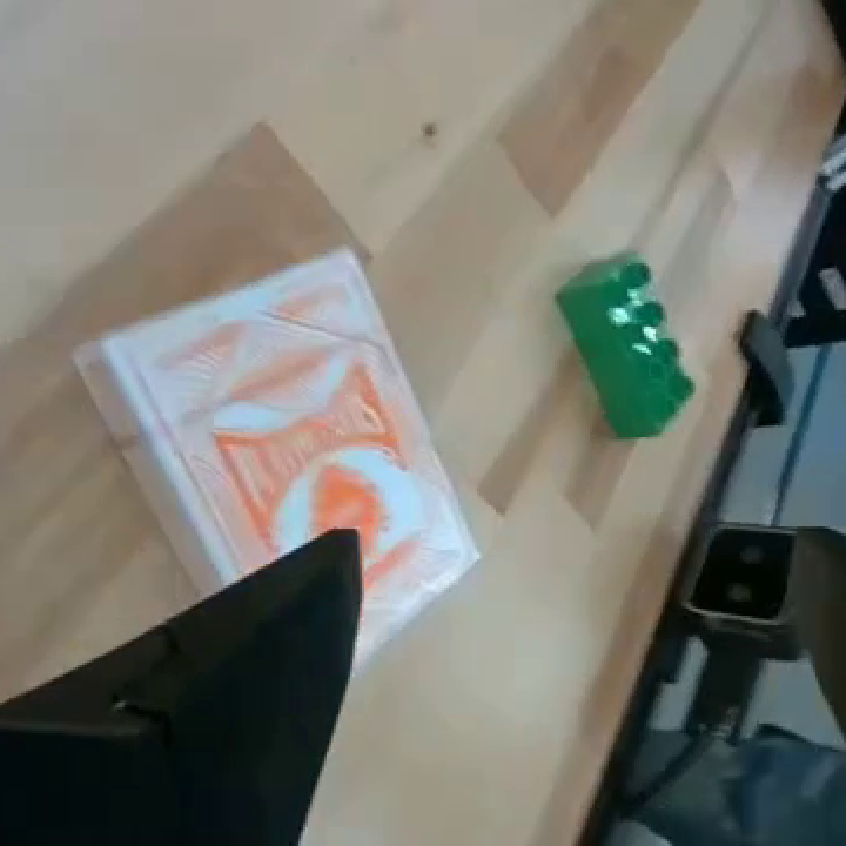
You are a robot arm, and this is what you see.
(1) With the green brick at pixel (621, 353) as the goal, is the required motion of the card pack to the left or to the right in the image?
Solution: Right.
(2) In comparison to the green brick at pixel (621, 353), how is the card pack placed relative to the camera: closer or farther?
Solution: Closer.
